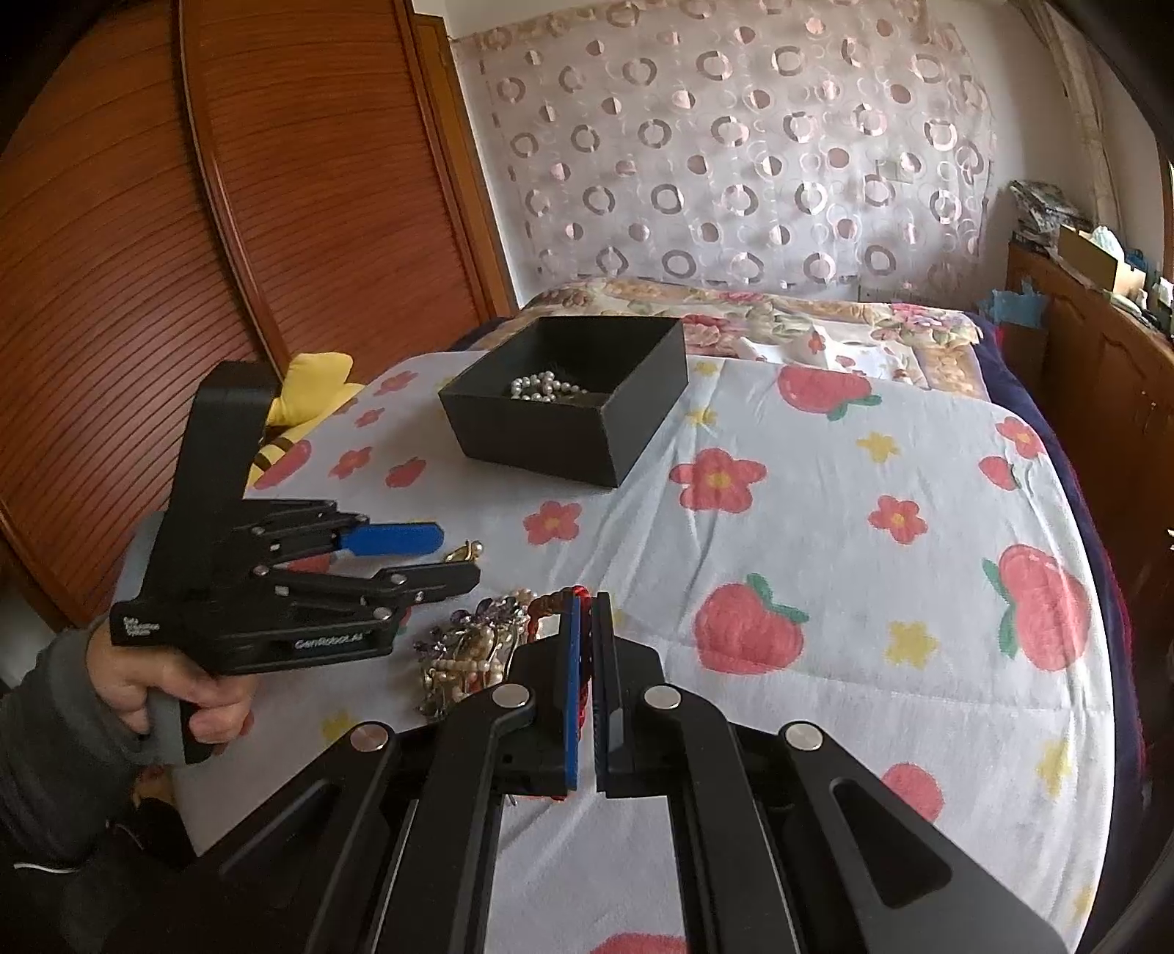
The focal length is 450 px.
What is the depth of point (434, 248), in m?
1.094
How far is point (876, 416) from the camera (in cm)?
26.5
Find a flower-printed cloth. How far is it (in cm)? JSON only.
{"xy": [862, 558], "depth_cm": 18.9}
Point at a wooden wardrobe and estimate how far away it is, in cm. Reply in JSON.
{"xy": [258, 180], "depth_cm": 57.1}
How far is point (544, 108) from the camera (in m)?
1.501
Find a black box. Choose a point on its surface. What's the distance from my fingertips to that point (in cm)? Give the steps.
Where the fingertips would meet: at (589, 619), depth ≈ 12.9 cm
Black box: at (580, 356), depth ≈ 34.9 cm
Ahead = object depth − fingertip depth = 34.9 − 12.9 = 22.0 cm
Right of the fingertips ≈ -0.5 cm
Down from the fingertips ≈ -14.6 cm
Total distance = √(ahead² + right² + down²) = √(22.0² + (-0.5)² + (-14.6)²) = 26.4 cm
